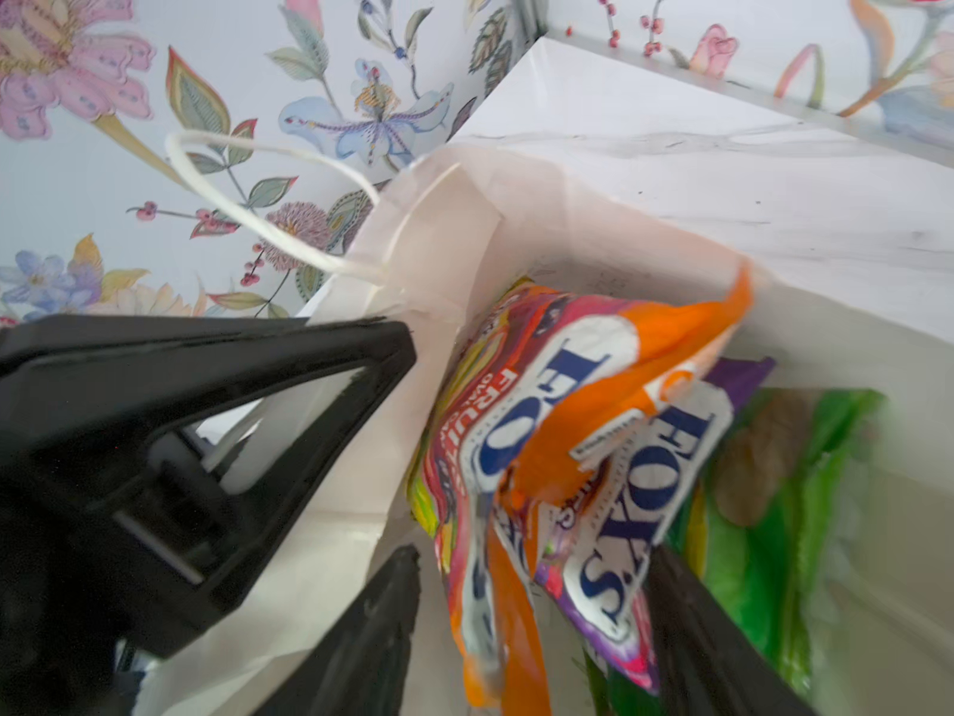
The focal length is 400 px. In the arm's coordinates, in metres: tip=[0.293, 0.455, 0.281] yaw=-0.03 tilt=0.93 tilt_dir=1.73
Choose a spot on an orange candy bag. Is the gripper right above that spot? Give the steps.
Orange candy bag: at (570, 369)
Spot straight below the gripper: (564, 556)
Offset right in the image: about 0.014 m
Offset up in the image: about 0.044 m
Image right, in the arm's axes = (cos(yaw), sin(yaw)) = (cos(-0.03), sin(-0.03)) = (1.000, -0.030)
Image up, in the arm's axes = (-sin(yaw), cos(yaw)) = (0.030, 1.000)
Move = offset right * image right + offset up * image up = 0.014 * (1.000, -0.030) + 0.044 * (0.030, 1.000) = (0.015, 0.044) m
Goal = tip + move = (0.293, 0.455) + (0.015, 0.044) = (0.308, 0.499) m
Distance to move = sqrt(0.015^2 + 0.044^2) = 0.046 m
Lined up (within 0.02 m)? 0.046 >= 0.02, so no
